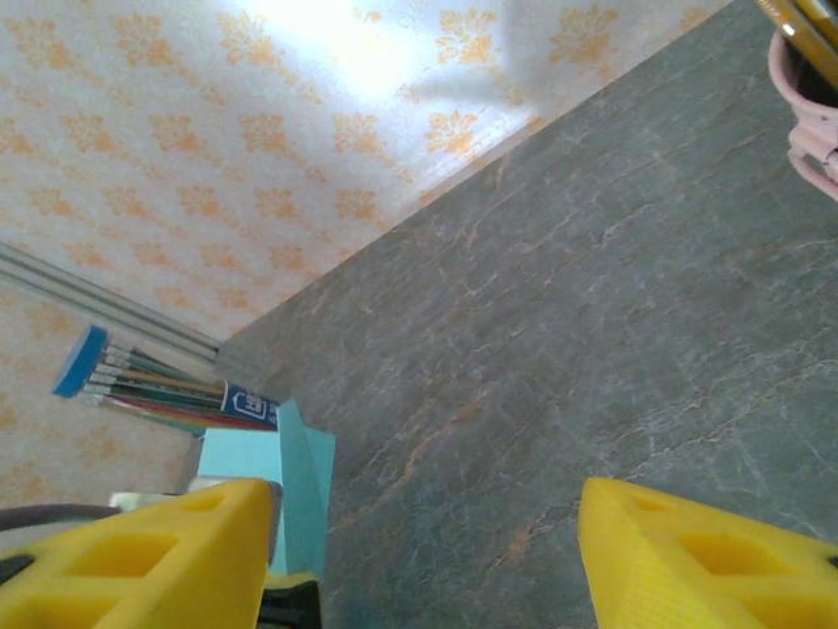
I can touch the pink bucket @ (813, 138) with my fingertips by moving 132 millimeters to the right, 50 millimeters up and 112 millimeters forward.
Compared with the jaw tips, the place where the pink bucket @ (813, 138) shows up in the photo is higher.
